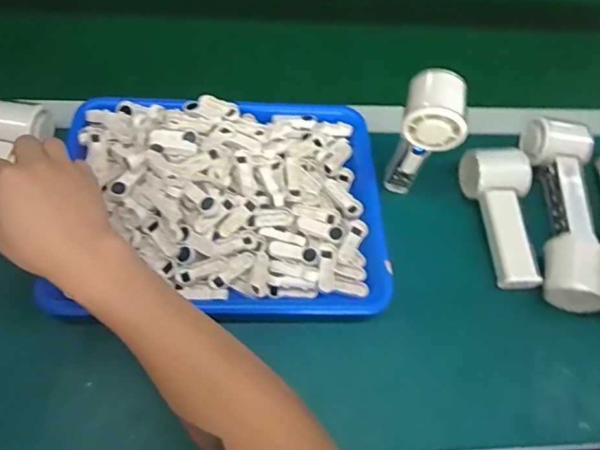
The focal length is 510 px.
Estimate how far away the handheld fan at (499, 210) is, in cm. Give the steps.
Edges: (493, 148), (505, 289)
True span ≈ 15.3 cm
Span in pixels = √((505 − 493)² + (289 − 148)²) = 142 px
Depth = focal length × true span ÷ span in pixels = 510 × 15.3 ÷ 142 = 55.0 cm
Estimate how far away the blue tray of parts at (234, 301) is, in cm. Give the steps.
Edges: (33, 283), (392, 281)
True span ≈ 37.8 cm
Span in pixels = √((392 − 33)² + (283 − 281)²) = 359 px
Depth = focal length × true span ÷ span in pixels = 510 × 37.8 ÷ 359 = 53.7 cm
